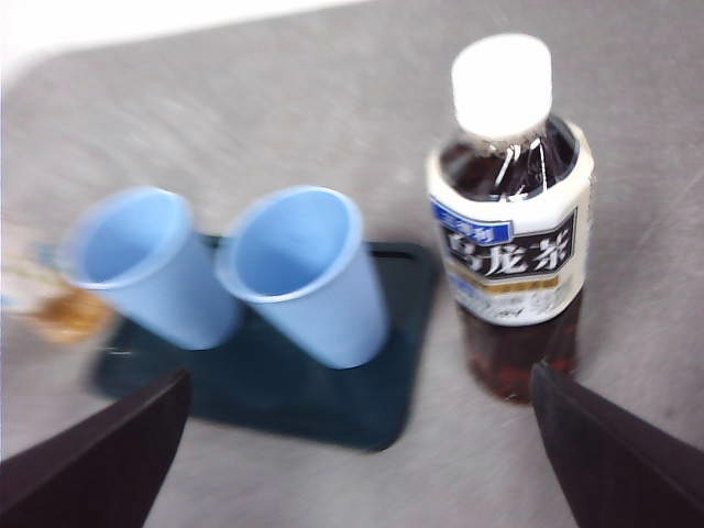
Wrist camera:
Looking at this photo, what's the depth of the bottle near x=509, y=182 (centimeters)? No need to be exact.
The bottle near x=509, y=182 sits about 17 centimeters away.
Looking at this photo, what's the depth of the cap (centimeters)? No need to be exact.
The cap sits about 16 centimeters away.
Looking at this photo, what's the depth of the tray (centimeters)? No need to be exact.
The tray sits about 36 centimeters away.
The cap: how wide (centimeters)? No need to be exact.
Probably around 3 centimeters.
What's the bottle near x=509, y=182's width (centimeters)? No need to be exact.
roughly 6 centimeters
